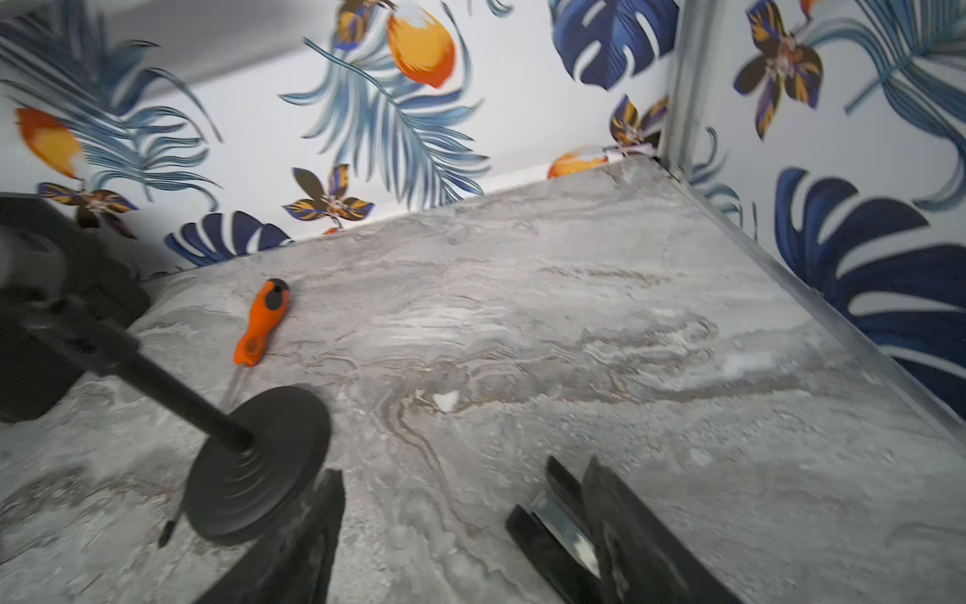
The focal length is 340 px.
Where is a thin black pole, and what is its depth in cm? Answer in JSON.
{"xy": [139, 372], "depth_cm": 20.0}
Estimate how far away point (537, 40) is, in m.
0.419
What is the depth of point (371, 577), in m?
0.210
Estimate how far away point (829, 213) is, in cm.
29.1
